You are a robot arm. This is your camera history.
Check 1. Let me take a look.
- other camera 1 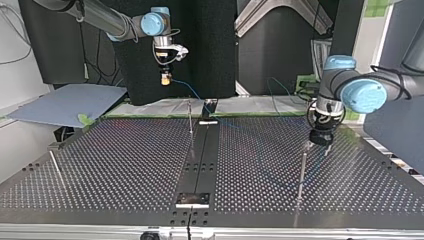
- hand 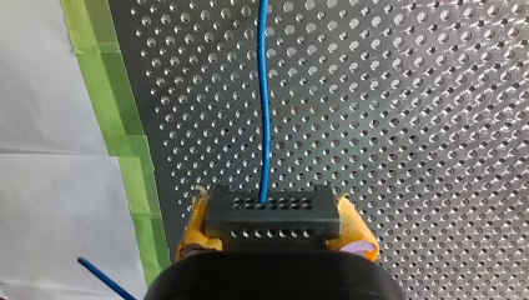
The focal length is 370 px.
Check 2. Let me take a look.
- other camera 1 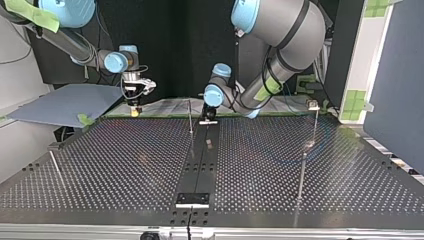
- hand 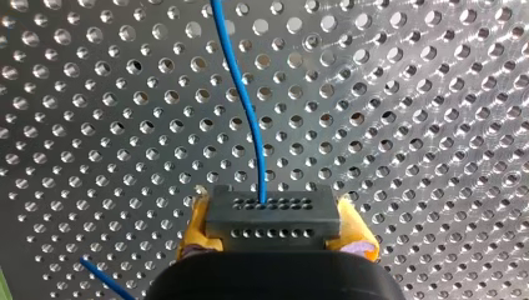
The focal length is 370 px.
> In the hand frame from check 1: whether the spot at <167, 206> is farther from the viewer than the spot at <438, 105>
yes
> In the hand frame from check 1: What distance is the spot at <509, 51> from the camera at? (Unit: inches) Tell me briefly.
About 14 in.
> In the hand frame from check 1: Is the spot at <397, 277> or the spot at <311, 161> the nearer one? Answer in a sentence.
It looks like the spot at <311, 161> is nearer.
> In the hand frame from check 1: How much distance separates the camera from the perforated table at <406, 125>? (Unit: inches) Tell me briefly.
Somewhere near 15 in.
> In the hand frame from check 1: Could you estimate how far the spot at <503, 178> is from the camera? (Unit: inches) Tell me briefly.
Depth: 16 in.
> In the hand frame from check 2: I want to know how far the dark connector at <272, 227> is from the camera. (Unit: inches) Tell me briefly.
Maybe 5 in.
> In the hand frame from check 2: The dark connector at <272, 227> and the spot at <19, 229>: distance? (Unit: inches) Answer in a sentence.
That's roughly 10 in.
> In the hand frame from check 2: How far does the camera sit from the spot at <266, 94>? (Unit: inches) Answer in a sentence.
Its depth is about 10 in.
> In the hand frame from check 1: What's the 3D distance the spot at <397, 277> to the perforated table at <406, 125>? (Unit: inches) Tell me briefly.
approx 8 in
